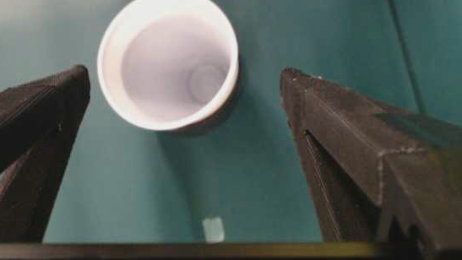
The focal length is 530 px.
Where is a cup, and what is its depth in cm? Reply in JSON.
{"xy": [168, 60], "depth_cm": 34.8}
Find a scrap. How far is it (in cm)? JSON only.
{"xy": [213, 228], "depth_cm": 35.0}
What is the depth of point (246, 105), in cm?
36.6
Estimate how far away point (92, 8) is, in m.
0.39
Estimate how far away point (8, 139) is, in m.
0.08
